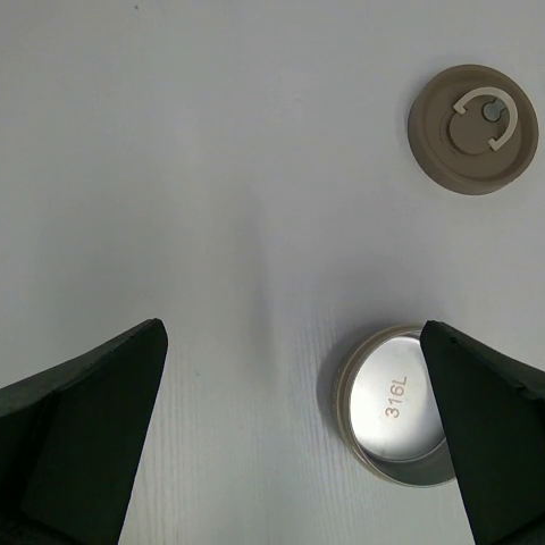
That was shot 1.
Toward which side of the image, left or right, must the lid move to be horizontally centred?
Left
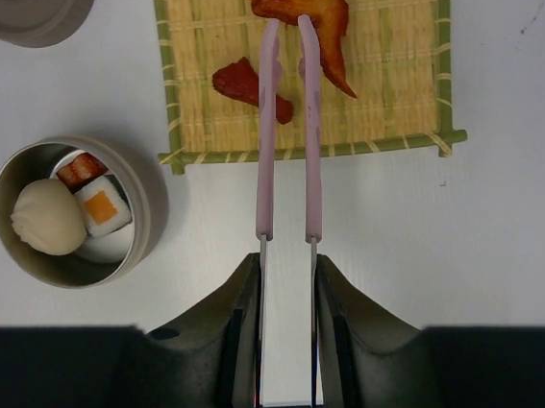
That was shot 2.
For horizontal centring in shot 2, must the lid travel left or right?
Right
